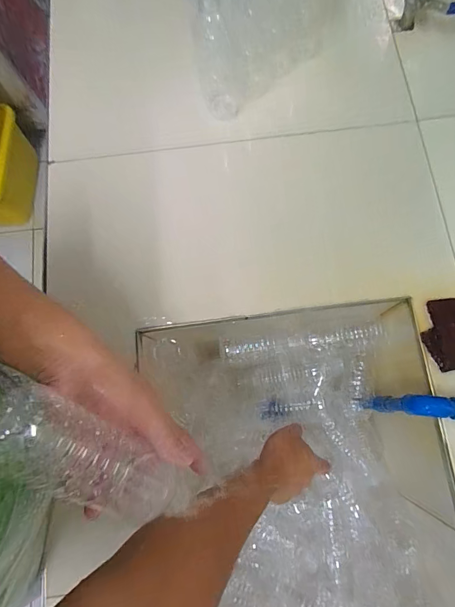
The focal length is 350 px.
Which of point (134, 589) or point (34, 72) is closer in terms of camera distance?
point (134, 589)

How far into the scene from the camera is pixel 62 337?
29.9cm

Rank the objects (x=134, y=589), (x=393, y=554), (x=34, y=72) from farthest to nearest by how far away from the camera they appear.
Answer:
(x=34, y=72), (x=393, y=554), (x=134, y=589)

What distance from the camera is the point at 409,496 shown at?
1.823 ft

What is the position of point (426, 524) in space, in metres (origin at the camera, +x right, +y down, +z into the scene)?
(0.318, 0.352, 0.532)

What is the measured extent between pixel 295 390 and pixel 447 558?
0.328m

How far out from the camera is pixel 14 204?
1316 millimetres

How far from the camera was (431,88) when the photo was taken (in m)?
0.612

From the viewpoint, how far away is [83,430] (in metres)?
0.258

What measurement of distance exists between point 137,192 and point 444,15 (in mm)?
584

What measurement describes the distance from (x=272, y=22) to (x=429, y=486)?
0.762 meters

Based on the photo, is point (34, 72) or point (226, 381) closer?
point (226, 381)

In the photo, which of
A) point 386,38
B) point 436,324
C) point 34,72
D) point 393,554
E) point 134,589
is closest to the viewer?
point 134,589

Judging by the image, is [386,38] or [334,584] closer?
[334,584]

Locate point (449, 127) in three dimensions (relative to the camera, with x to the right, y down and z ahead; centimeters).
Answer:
(36.0, -28.2, 54.6)

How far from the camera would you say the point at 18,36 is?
48.34 inches

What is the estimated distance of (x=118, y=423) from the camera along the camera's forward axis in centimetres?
28.0

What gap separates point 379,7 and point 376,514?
889mm

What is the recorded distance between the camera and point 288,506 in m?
0.561

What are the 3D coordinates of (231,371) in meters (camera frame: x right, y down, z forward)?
(0.012, 0.131, 0.665)

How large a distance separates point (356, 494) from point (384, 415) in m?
0.145

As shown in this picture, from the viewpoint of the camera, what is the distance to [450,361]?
1.466 feet

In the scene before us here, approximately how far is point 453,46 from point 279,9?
311 mm
